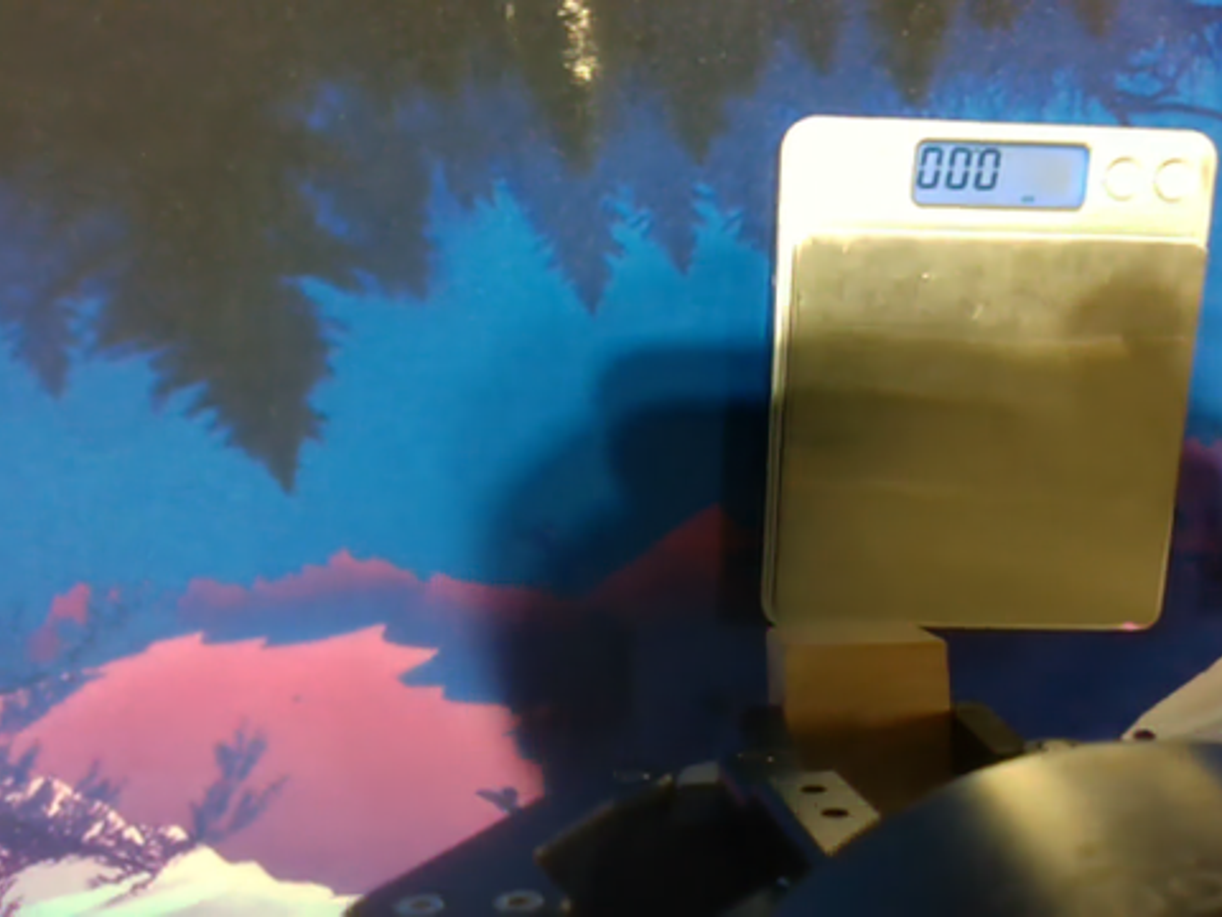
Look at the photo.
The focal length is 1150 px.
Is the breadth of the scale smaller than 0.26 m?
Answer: Yes
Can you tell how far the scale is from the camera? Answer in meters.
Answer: Roughly 0.279 m
